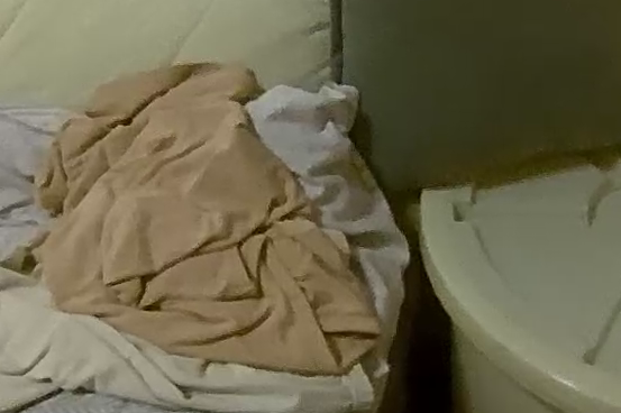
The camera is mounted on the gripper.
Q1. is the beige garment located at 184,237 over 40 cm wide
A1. No.

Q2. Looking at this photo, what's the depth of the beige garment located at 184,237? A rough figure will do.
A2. 64 cm.

